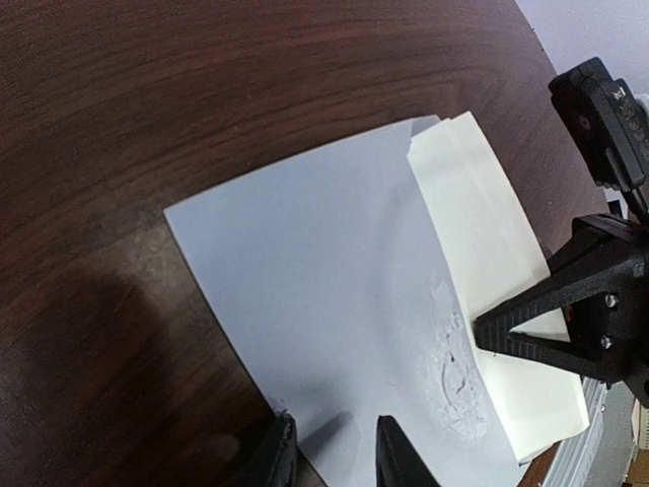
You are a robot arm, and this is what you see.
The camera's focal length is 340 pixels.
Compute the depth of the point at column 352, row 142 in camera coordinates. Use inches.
4.9 in.
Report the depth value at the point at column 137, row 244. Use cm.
8.0 cm.
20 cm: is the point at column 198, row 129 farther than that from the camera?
No.
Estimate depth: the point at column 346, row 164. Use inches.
4.8 in.
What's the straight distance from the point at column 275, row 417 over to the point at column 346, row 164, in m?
0.089 m.
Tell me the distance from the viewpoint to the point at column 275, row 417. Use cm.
9.4 cm.
